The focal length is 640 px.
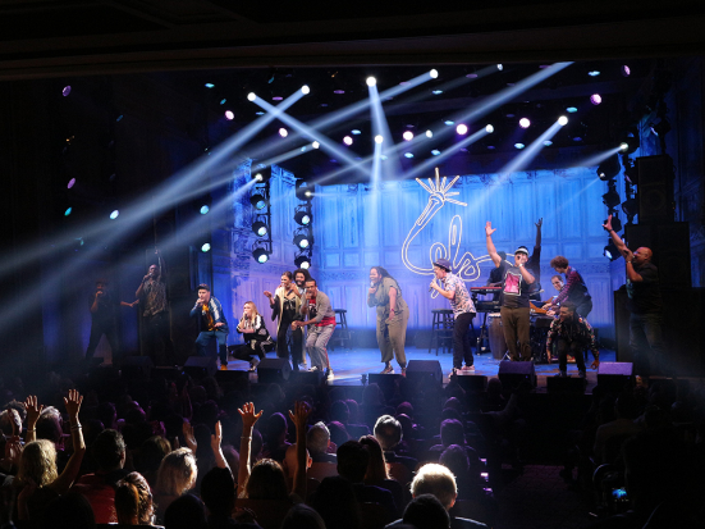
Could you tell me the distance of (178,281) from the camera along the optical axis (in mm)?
12848

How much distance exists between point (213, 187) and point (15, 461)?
10.7 meters

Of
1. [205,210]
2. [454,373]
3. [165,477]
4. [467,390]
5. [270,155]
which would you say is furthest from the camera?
[270,155]

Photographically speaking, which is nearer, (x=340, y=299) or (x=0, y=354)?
(x=0, y=354)

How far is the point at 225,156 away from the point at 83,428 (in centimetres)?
1057

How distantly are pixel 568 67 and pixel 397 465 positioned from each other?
9626 millimetres

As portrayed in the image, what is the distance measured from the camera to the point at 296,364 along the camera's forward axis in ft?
34.2

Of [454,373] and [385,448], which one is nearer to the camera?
[385,448]

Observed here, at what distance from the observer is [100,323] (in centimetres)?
1070

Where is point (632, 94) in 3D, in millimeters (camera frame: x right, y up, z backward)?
(6175, 3752, -14209)

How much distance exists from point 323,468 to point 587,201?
1492cm

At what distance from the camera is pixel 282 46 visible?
354cm

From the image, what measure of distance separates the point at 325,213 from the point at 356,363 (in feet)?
23.1

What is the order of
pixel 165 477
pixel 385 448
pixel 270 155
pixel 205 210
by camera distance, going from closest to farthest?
pixel 165 477, pixel 385 448, pixel 205 210, pixel 270 155

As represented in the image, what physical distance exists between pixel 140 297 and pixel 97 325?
4.19 ft

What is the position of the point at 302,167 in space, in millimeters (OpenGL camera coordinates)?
(-1219, 2373, -15591)

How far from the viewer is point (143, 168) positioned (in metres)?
12.8

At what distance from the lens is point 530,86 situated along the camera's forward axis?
1261 centimetres

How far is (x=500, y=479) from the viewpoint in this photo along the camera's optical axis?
18.6 ft

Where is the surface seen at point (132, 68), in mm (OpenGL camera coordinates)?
(-1360, 1210, -3930)

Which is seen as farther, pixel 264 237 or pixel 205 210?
pixel 264 237

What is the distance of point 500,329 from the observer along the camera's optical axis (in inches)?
513

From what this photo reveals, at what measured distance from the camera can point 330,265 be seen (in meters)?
19.0
